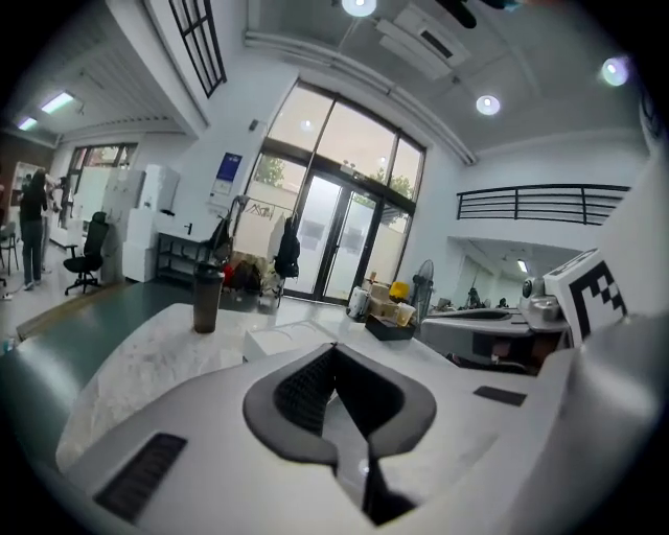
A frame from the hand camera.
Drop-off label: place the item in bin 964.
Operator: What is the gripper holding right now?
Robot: Nothing, it's empty.
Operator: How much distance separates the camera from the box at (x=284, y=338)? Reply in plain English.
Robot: The depth is 0.4 metres.
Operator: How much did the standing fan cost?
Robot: I can't tell the fan's price from a photo.
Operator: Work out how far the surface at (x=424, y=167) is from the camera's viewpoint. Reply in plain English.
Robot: 3.3 metres or so.
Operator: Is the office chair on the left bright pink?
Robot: No, it's black.
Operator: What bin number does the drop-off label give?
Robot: Bin 964.
